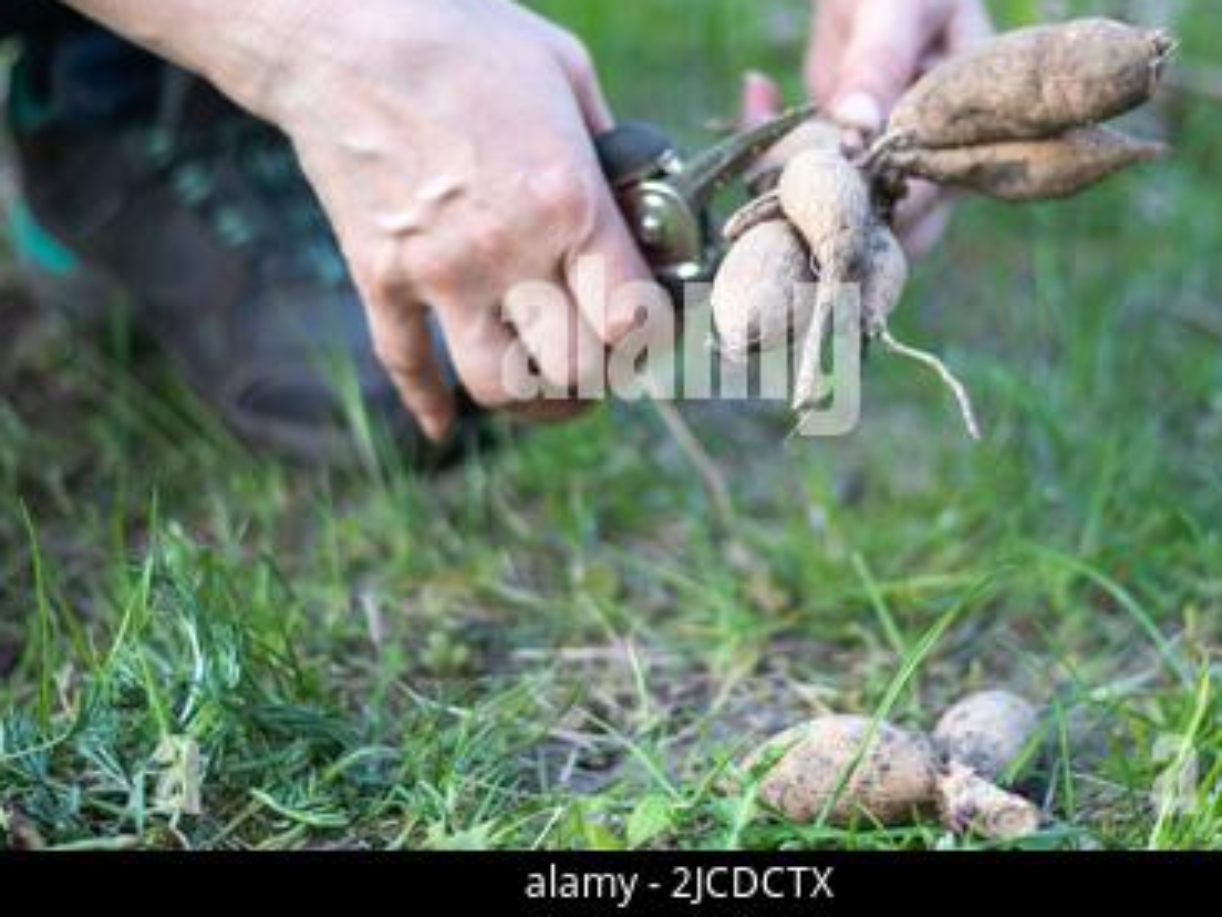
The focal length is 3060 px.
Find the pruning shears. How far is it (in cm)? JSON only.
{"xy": [682, 191], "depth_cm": 105.4}
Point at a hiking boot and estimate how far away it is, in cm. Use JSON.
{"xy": [210, 260], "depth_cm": 133.2}
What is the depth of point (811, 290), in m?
1.02
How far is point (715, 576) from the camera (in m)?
1.18
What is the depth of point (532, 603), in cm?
117.8
